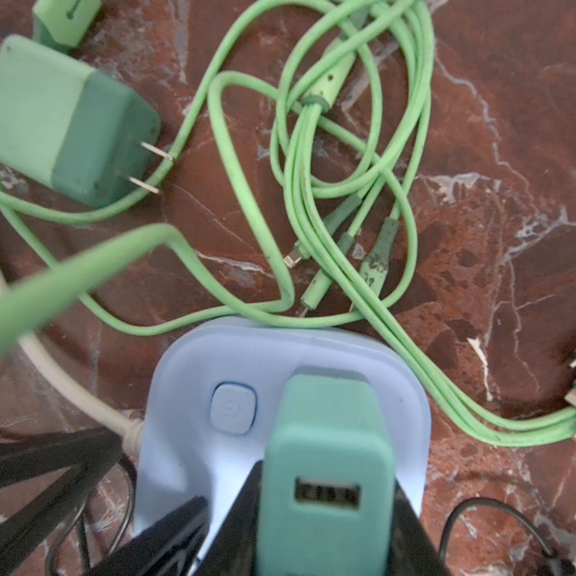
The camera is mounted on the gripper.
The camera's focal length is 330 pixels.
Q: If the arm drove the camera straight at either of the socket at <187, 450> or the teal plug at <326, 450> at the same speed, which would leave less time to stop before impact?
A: The teal plug
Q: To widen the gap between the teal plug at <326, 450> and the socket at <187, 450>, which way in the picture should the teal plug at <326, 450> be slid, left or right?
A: Right
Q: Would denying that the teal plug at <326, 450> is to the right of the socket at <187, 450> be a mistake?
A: Yes
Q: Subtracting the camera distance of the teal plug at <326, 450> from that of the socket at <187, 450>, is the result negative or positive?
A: Positive
